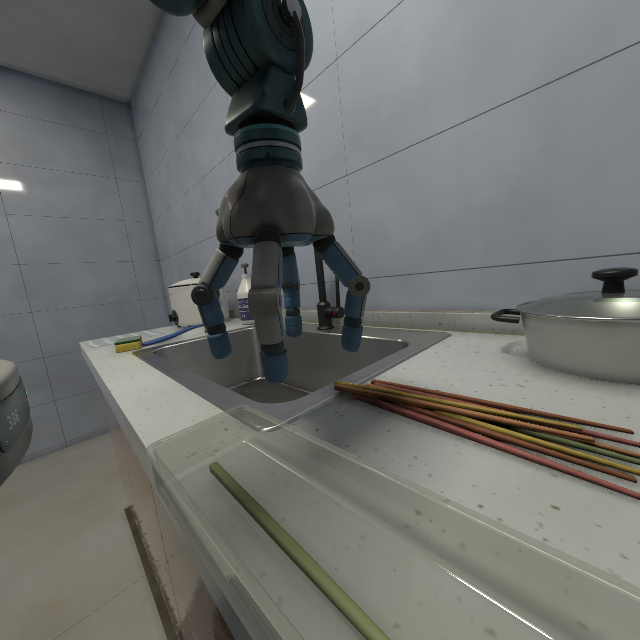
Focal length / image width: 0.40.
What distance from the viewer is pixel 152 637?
0.785 meters

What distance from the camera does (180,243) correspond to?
6.065 ft

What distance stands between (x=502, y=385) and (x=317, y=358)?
0.529 meters

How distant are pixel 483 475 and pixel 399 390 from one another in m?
0.148

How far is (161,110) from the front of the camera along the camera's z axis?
5.515 ft

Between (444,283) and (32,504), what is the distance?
212.5cm

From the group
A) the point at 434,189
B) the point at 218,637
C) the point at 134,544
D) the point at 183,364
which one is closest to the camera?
the point at 218,637

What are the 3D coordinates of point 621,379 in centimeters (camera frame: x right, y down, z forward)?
(33.9, 6.7, 31.1)

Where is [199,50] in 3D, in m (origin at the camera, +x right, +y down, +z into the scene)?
(-0.546, -1.221, 1.250)

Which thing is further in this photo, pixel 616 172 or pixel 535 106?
pixel 535 106

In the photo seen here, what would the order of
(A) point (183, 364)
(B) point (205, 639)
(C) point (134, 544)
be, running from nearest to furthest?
(B) point (205, 639) < (A) point (183, 364) < (C) point (134, 544)

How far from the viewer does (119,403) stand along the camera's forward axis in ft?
1.370

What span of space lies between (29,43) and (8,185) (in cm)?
77.9

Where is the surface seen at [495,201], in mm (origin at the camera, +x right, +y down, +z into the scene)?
(353, -238, 555)

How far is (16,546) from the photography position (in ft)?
3.737

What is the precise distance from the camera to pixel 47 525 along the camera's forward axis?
1232 millimetres

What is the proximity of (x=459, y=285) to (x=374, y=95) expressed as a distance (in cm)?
52.4

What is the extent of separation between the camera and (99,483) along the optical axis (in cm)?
148.0

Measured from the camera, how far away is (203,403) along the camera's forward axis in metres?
0.384

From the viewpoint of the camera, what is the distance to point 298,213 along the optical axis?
216 mm

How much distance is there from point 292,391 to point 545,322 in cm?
68.3

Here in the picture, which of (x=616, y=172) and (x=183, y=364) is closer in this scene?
(x=616, y=172)

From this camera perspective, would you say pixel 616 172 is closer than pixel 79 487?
Yes
